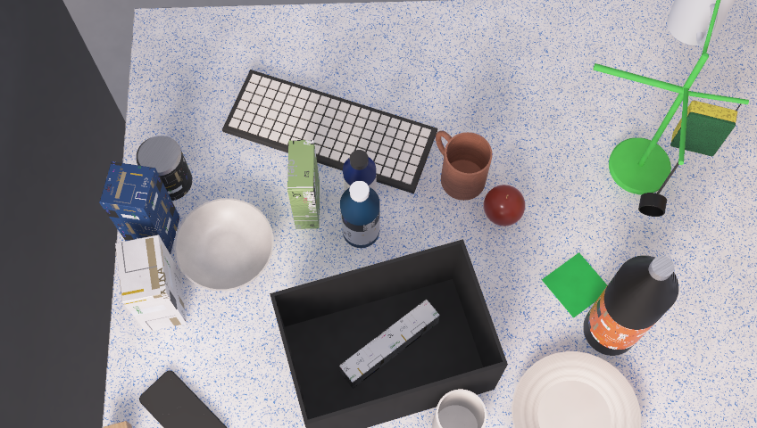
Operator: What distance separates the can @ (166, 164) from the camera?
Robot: around 1.55 m
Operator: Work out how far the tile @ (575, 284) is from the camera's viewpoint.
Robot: around 1.58 m
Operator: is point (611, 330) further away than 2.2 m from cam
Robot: no
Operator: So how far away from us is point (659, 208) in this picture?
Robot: around 1.41 m
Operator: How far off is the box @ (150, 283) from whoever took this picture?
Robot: around 1.42 m
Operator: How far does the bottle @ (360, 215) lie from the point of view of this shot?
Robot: around 1.49 m
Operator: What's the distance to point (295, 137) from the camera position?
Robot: around 1.67 m
